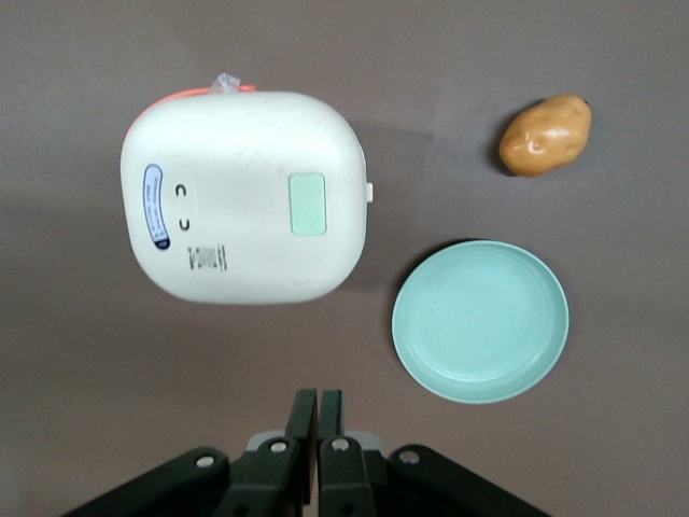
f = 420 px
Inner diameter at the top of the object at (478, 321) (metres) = 0.185 meters
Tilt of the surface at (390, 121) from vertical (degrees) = 90°
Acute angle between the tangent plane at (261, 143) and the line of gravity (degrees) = 86°
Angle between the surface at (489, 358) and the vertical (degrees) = 86°
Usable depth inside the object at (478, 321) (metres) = 0.016 meters
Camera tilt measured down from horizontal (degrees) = 76°
